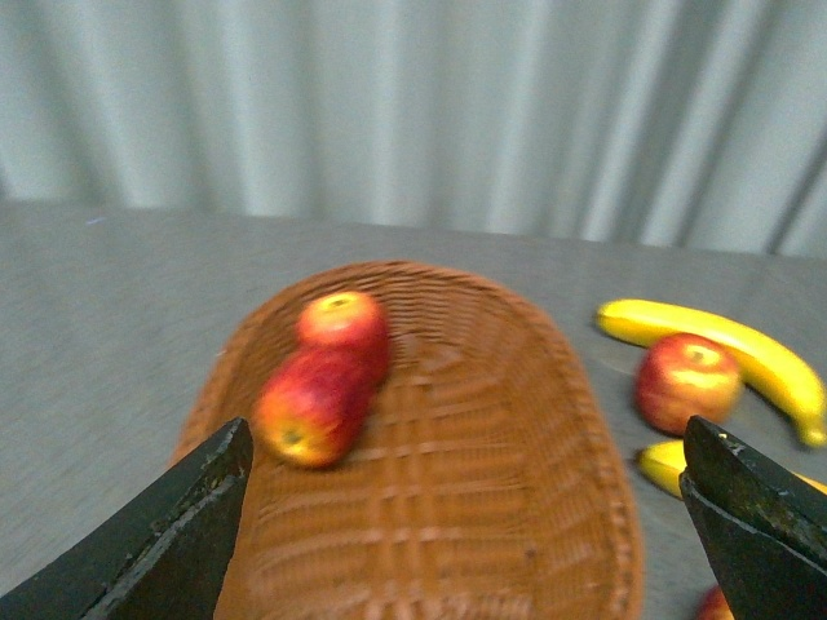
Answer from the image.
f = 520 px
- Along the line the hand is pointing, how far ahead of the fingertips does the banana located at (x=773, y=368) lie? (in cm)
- About 25 cm.
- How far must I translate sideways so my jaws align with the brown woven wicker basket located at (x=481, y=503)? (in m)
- Right 0.03 m.
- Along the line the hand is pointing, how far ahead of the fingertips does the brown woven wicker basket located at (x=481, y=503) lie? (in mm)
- About 137 mm.
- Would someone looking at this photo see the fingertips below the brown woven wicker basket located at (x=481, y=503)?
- No.
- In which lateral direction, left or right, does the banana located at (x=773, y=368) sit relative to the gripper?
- Right.
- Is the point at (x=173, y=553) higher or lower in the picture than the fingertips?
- Lower.
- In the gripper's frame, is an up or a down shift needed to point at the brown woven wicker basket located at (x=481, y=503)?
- Down.
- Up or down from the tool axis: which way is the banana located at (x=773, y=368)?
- Down.
